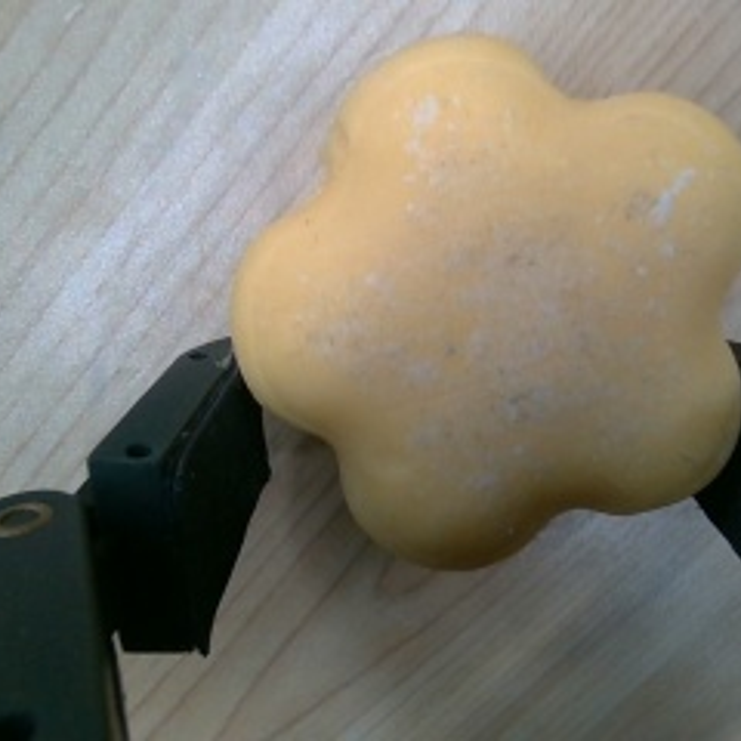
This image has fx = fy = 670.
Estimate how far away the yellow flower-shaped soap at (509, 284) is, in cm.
7.1
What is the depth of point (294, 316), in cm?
6.8
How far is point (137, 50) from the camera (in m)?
0.10
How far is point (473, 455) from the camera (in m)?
0.07
